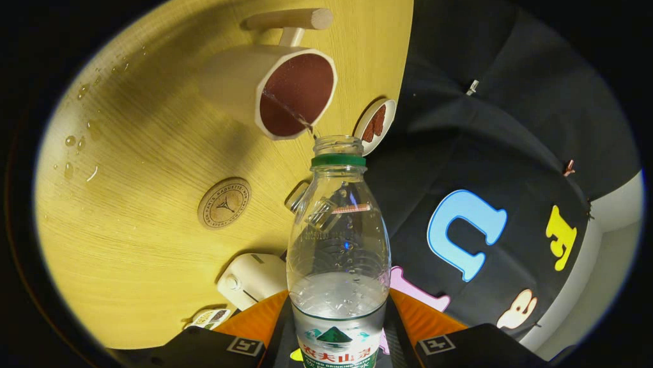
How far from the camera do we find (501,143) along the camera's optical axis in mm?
645

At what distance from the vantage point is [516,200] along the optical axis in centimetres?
56.0

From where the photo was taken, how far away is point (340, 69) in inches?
12.31

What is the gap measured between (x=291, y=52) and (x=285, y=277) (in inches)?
15.00

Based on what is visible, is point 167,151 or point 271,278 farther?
point 271,278

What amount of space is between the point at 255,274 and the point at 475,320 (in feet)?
2.54

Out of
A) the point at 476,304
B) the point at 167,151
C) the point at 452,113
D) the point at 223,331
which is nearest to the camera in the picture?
the point at 223,331

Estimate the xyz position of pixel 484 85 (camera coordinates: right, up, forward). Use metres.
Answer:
(0.656, 0.516, 0.605)

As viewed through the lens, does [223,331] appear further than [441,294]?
No

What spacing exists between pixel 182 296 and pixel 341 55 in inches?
23.29

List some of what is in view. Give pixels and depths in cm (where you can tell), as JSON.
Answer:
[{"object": "yellow wood-grain bench", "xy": [150, 221]}, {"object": "printed label", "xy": [337, 351], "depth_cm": 8.2}, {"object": "stamped emblem", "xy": [223, 203], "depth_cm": 29.2}]

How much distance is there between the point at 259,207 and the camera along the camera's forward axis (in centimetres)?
37.4

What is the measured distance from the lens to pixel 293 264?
0.11 metres

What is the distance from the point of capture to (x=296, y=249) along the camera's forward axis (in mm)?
106

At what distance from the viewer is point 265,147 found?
30.9 cm

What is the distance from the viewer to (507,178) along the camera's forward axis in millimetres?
595

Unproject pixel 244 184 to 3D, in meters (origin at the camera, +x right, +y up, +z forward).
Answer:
(-0.130, 0.001, 0.313)

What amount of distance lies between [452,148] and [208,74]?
79.5 centimetres
